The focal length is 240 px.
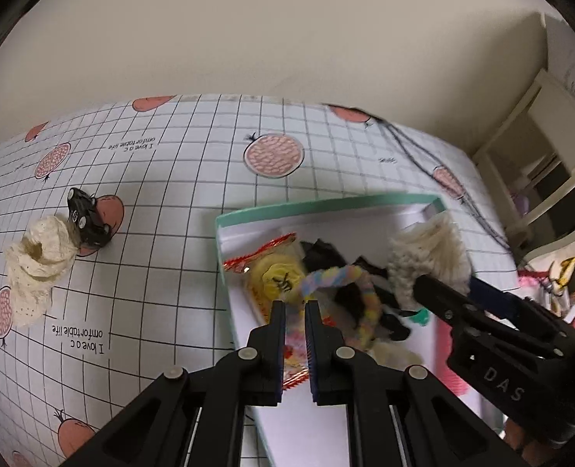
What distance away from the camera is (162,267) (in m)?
0.168

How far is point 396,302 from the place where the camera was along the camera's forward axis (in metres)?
0.158

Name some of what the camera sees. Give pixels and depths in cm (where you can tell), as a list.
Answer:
- cream scrunchie (37, 263)
- black toy car (88, 223): 14.2 cm
- black cord (428, 155)
- pastel hair tie (354, 290)
- yellow snack packet (277, 283): 14.9 cm
- desk (175, 198): 19.9 cm

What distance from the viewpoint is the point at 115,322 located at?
140 mm

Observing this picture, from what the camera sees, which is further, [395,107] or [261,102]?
[395,107]

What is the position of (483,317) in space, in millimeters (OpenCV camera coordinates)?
(95, 39, 81)

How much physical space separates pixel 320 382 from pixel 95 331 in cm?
18.0

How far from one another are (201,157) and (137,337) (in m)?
0.179

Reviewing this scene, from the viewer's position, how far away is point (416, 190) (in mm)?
261

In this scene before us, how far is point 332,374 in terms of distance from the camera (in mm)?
67

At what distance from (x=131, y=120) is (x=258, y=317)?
0.296m

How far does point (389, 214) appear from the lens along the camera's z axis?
225mm

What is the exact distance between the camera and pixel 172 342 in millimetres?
144

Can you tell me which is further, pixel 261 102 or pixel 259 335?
pixel 261 102

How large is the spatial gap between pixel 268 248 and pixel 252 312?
0.047m

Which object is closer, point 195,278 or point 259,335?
point 259,335

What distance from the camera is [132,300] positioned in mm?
151

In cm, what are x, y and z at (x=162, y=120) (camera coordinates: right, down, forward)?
(-15.8, -14.5, 24.7)
